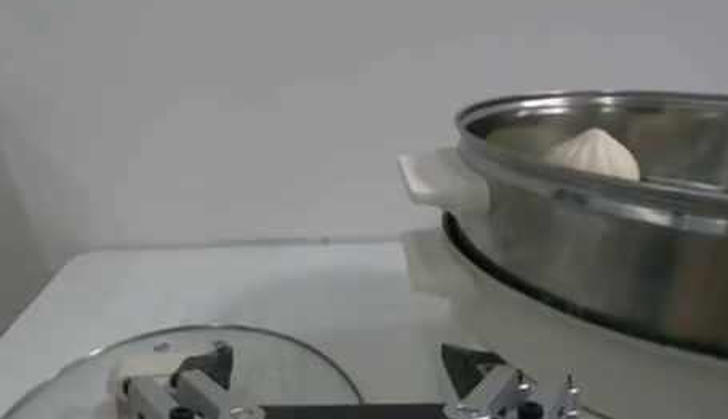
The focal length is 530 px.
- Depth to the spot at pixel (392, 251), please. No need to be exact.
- About 683 mm.
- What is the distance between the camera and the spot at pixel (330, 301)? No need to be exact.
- 563 mm from the camera.
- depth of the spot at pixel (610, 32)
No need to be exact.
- Around 647 mm.
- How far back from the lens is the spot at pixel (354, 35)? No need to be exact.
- Somewhere near 619 mm.
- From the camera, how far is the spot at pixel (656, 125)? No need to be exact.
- Around 470 mm.
